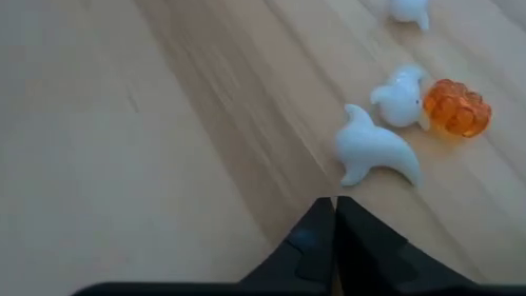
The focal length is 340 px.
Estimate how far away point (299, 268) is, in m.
0.062
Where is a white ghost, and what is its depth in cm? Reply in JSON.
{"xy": [376, 151], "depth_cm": 11.6}
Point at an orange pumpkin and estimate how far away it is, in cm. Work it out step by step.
Position in the image: (456, 107)
Endpoints: (427, 93), (484, 130)
Apparent span = √((484 - 427)² + (130 - 93)²) = 68 px
Physical span ≈ 2.4 cm
Depth = focal length · physical span / apparent span = 340 · 2.4 / 68 = 12.0 cm
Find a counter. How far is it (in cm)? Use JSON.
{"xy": [84, 119], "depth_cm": 12.2}
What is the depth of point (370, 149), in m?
0.116
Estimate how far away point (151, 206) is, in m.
0.111
